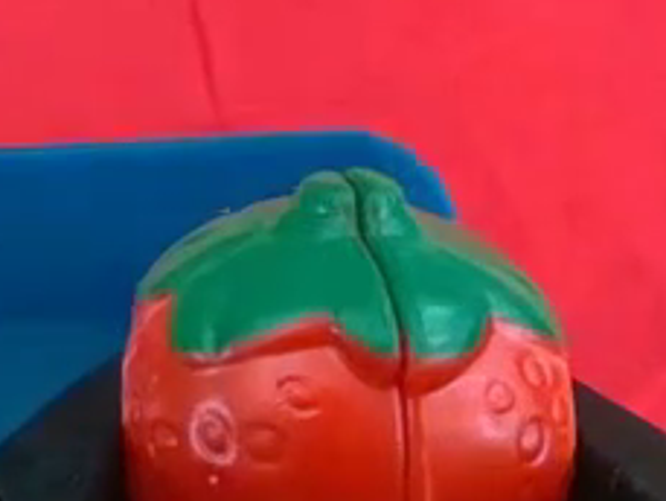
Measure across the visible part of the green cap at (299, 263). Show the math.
Real span ≈ 3.3 cm
Endpoints: (155, 263), (510, 263)
Span in pixels = 510 − 155 = 355 px
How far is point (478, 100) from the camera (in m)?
0.25
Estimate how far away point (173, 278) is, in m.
0.09
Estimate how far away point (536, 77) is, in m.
0.25
